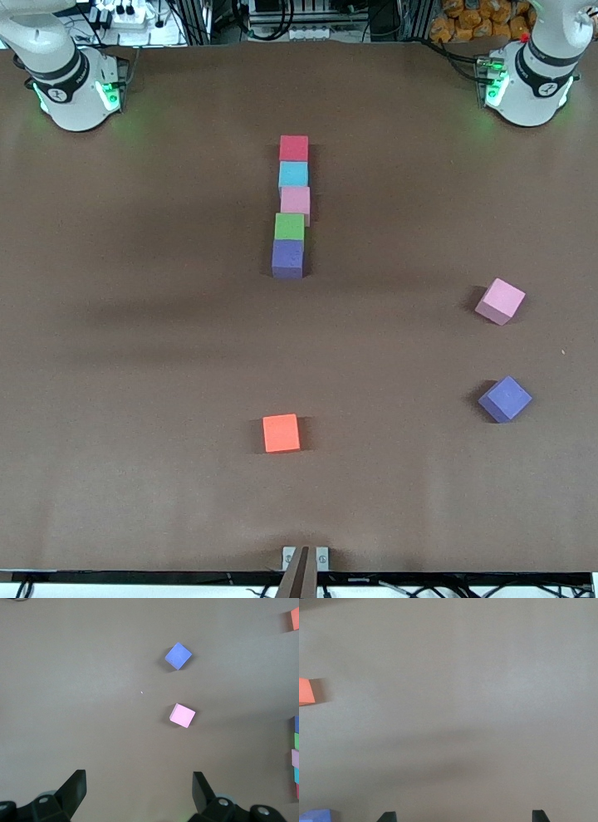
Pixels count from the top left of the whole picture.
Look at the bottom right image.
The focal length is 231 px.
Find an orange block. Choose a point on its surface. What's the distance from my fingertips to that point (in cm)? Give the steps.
Where the fingertips would meet: pixel (465, 813), depth ≈ 16.4 cm
Orange block: pixel (301, 690), depth ≈ 56.6 cm
Forward = object depth - fingertip depth = 56.6 - 16.4 = 40.2 cm
Right of the fingertips ≈ -43.5 cm
Down from the fingertips ≈ -15.7 cm
Total distance = sqrt(forward^2 + right^2 + down^2) = sqrt(40.2^2 + (-43.5)^2 + (-15.7)^2) = 61.3 cm
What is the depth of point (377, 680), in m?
0.595
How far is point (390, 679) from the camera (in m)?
0.593
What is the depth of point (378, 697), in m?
0.599
